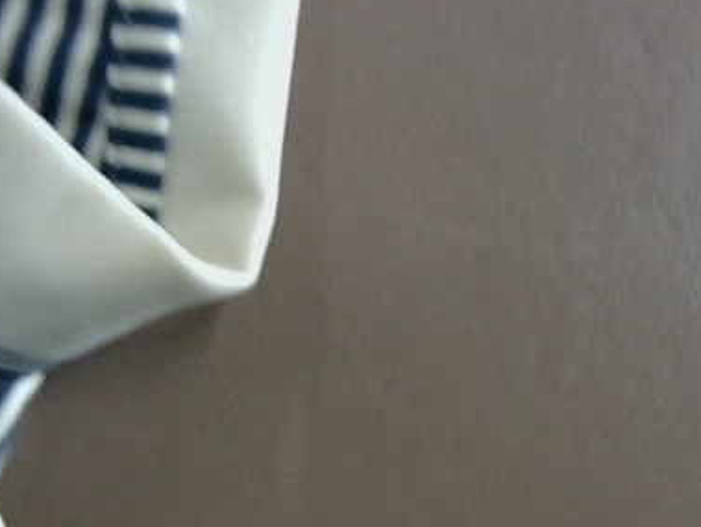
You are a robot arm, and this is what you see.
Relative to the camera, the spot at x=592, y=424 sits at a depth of 19 centimetres.
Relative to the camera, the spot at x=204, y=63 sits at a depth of 15 centimetres.
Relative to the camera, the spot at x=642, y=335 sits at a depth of 19 centimetres.
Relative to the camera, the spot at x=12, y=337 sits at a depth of 14 centimetres.
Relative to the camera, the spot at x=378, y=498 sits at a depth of 17 centimetres.
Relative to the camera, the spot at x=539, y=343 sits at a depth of 18 centimetres.
